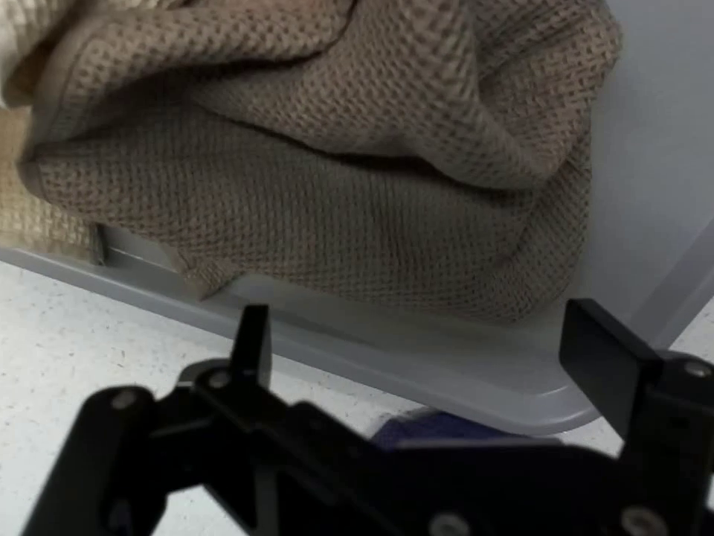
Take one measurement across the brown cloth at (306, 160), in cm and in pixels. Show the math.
True size ≈ 24.3 cm
Endpoints: (23, 160), (588, 160)
Size in the image = 588 - 23 = 565 px
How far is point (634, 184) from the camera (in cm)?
28.3
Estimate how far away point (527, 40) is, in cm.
20.2
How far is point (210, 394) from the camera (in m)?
0.108
